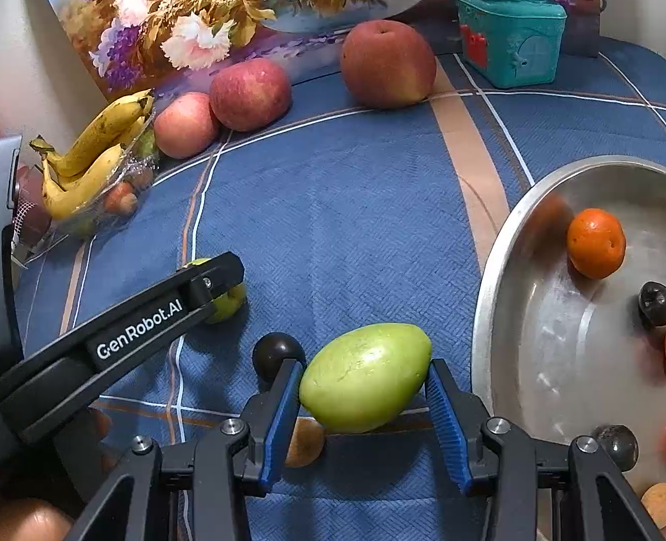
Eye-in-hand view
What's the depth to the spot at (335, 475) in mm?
roughly 131 mm

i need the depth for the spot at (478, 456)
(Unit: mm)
roughly 62 mm

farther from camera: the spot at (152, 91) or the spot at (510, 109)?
the spot at (152, 91)

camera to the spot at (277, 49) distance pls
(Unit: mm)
roughly 258 mm

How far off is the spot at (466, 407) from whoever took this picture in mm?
roughly 80 mm

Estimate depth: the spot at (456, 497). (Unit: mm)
roughly 108 mm

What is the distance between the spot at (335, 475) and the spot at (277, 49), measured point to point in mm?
roughly 353 mm

